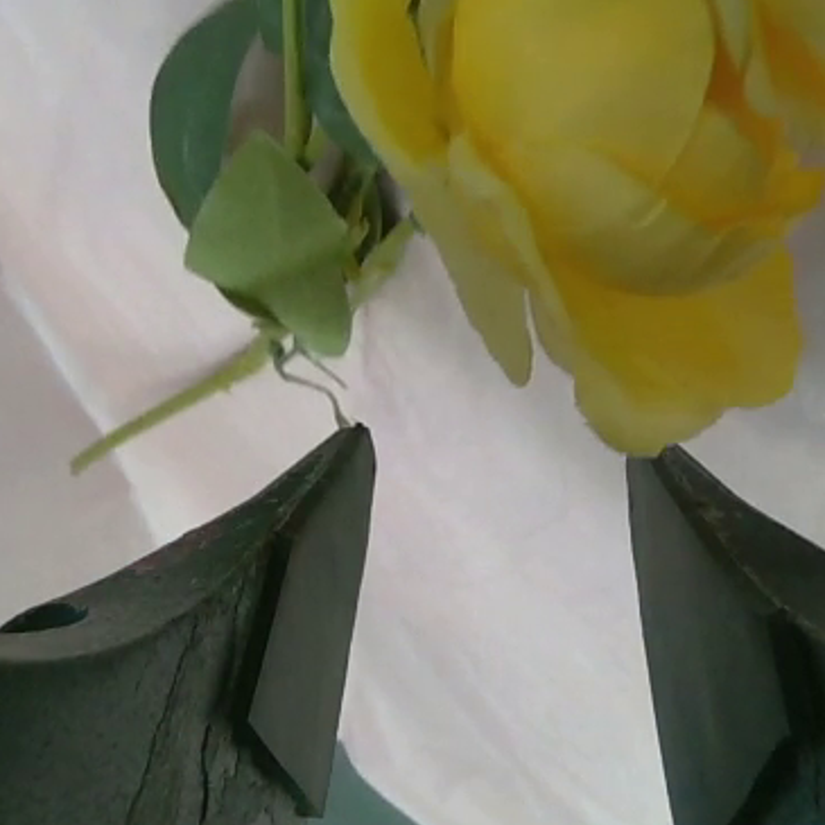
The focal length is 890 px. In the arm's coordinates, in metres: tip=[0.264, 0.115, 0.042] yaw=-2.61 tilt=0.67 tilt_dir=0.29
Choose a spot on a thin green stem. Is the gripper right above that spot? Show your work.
Thin green stem: at (242, 362)
Spot straight below the gripper: (597, 348)
Gap right in the image ≈ -0.114 m
Gap up in the image ≈ -0.068 m
Image right, in the arm's axes = (cos(yaw), sin(yaw)) = (cos(-2.61), sin(-2.61)) = (-0.862, -0.507)
Image up, in the arm's axes = (-sin(yaw), cos(yaw)) = (0.507, -0.862)
Move = gap right × image right + gap up × image up = -0.114 × (-0.862, -0.507) + (-0.068) × (0.507, -0.862) = (0.064, 0.116) m
Target = tip + move = (0.264, 0.115) + (0.064, 0.116) = (0.328, 0.231) m
Length of the move = √(0.064² + 0.116²) = 0.132 m
Lined up (within 0.02 m)? 0.132 ≥ 0.02, so no
